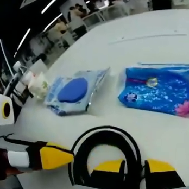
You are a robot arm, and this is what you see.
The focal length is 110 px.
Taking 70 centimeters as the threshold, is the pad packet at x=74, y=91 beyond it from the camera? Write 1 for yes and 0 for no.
0

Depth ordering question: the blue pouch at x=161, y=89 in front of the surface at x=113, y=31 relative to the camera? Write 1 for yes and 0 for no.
1

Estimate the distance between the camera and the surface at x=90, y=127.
The depth of the surface at x=90, y=127 is 19.7 centimeters.

